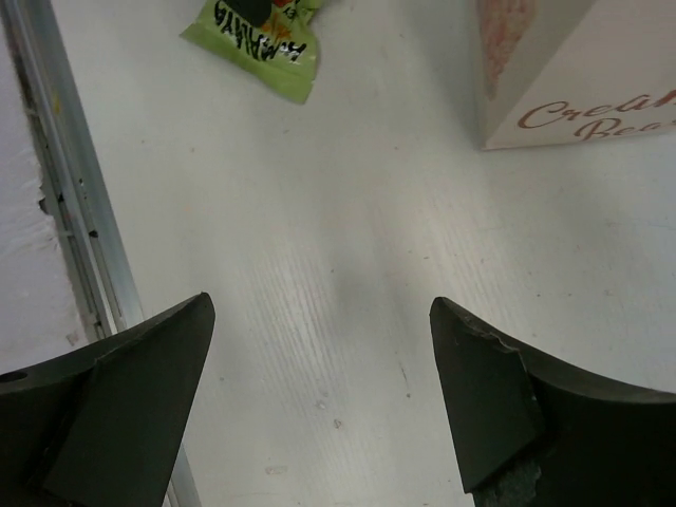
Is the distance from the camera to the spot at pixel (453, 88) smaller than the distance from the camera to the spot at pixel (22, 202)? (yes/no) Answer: yes
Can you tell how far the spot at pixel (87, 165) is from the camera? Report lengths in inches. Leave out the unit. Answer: 11.4
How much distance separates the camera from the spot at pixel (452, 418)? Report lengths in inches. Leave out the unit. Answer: 4.9
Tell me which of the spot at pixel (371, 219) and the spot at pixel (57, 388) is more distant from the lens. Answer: spot at pixel (371, 219)
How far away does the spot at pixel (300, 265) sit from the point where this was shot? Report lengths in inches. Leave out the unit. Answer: 10.4
